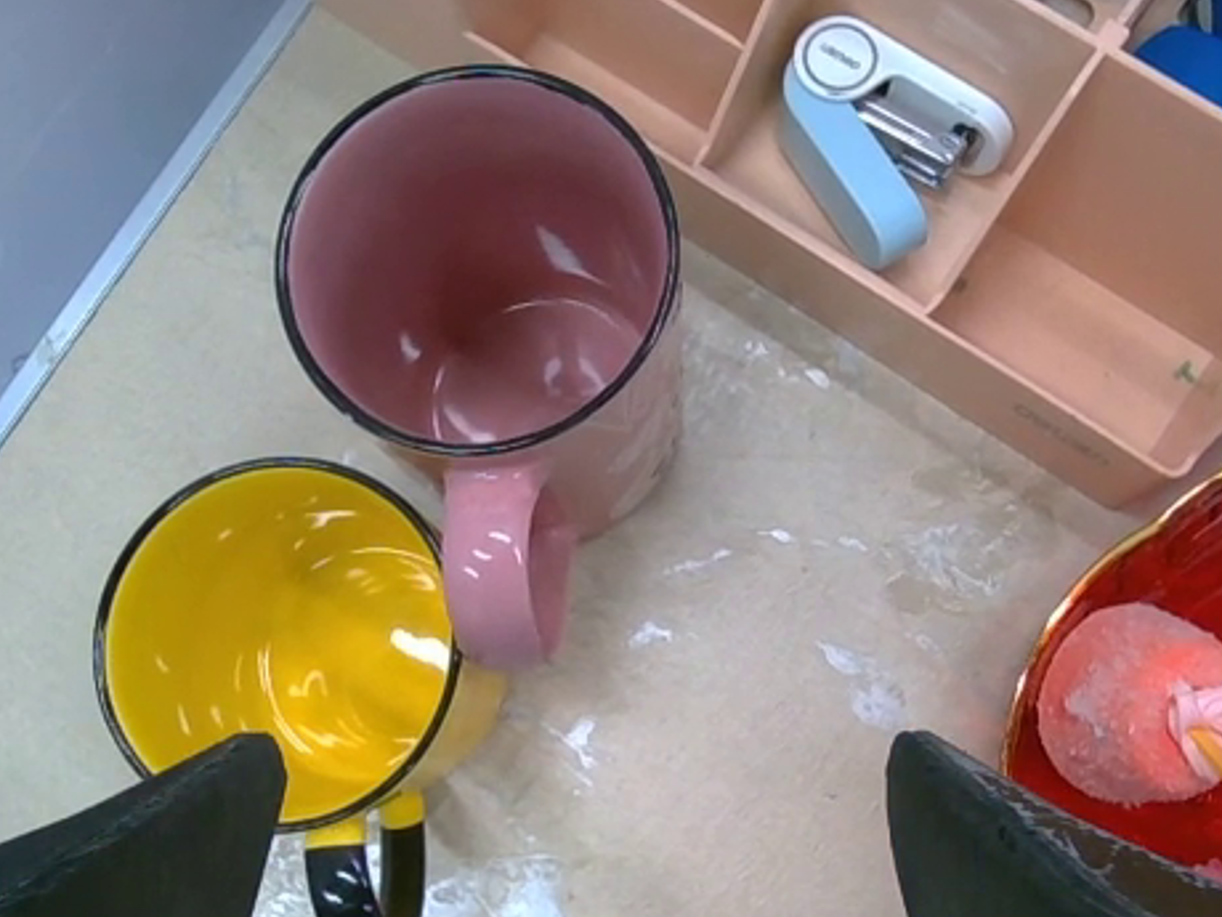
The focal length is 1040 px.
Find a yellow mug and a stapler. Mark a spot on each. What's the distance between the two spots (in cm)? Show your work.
Yellow mug: at (272, 602), depth ≈ 31.1 cm
Stapler: at (880, 120), depth ≈ 29.2 cm
Gap across the image ≈ 22.5 cm
Depth gap = 31.1 - 29.2 = 1.9 cm
Distance = √(gap across the image² + depth gap²) = √(22.5² + 1.9²) = 22.6 cm
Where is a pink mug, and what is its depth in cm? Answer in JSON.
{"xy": [479, 283], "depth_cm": 30.0}
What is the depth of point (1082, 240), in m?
0.32
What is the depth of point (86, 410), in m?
0.34
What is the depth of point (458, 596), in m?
0.22
